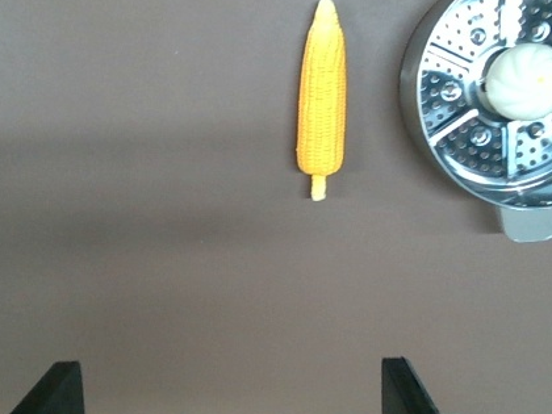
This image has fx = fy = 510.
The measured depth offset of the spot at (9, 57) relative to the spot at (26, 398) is 42cm.
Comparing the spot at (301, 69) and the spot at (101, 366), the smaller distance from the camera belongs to the spot at (301, 69).
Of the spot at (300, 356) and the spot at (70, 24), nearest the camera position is the spot at (70, 24).
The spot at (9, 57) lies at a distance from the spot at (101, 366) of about 38cm.
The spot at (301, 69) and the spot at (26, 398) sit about 47cm from each other.
